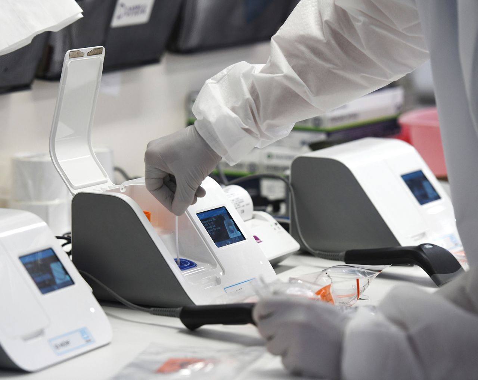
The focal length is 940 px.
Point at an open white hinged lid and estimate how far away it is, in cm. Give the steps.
Pixel: (78, 122)
Edges: (75, 192), (78, 49)
Apparent size = √((78 - 75)² + (192 - 49)²) = 143 px
Physical size ≈ 18.6 cm
Depth = focal length × physical size / apparent size = 940 × 18.6 / 143 = 122.3 cm
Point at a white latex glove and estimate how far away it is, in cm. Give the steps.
Pixel: (179, 168)
Edges: (166, 208), (192, 125)
Apparent size = √((192 - 166)² + (208 - 125)²) = 87 px
Physical size ≈ 10.5 cm
Depth = focal length × physical size / apparent size = 940 × 10.5 / 87 = 113.4 cm
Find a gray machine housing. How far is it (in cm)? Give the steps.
Pixel: (121, 253)
Edges: (73, 197), (168, 306)
Apparent size = √((168 - 73)² + (306 - 197)²) = 145 px
Physical size ≈ 17.7 cm
Depth = focal length × physical size / apparent size = 940 × 17.7 / 145 = 114.7 cm
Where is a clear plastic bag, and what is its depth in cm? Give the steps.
Pixel: (340, 282)
Edges: (289, 282), (386, 266)
Apparent size = √((386 - 289)² + (282 - 266)²) = 98 px
Physical size ≈ 12.0 cm
Depth = focal length × physical size / apparent size = 940 × 12.0 / 98 = 115.1 cm
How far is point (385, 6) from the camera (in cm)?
114.6
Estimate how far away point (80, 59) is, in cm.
117.9
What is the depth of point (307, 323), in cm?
94.4
